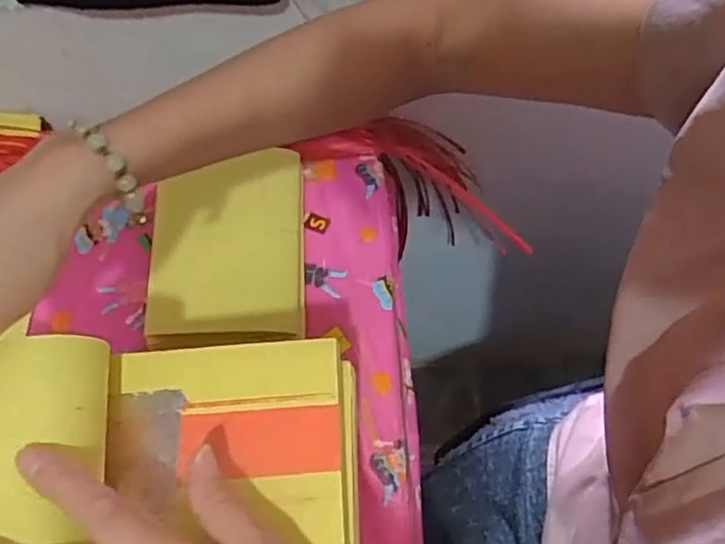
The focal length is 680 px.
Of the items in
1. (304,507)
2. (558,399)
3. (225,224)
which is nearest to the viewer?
(304,507)

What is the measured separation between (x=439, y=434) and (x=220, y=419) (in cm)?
101.8

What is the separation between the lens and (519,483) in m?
0.585

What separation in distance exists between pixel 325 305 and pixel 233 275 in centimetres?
7.5

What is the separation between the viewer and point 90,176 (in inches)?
11.72

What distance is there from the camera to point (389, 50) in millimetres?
361

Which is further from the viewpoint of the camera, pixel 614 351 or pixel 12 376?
pixel 614 351

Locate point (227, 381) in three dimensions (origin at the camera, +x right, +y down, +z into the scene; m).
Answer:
(-0.070, 0.056, 0.348)

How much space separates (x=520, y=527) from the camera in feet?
1.870

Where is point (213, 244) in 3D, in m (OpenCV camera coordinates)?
(-0.116, -0.022, 0.527)

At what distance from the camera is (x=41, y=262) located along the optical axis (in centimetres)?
29.5

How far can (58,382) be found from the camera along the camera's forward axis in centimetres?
31.1

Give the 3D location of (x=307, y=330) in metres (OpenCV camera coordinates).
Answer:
(-0.042, 0.045, 0.519)

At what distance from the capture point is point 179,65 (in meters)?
0.578

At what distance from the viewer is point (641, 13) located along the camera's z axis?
13.23 inches

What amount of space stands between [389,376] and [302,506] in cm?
19.9

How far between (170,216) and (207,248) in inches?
1.49

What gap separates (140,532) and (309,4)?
0.377 m

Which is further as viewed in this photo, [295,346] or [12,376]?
[295,346]

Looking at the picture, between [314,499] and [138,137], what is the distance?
0.186 m

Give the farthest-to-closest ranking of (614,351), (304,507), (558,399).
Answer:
(558,399) → (614,351) → (304,507)

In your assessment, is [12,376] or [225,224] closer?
[12,376]

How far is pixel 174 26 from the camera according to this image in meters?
0.529
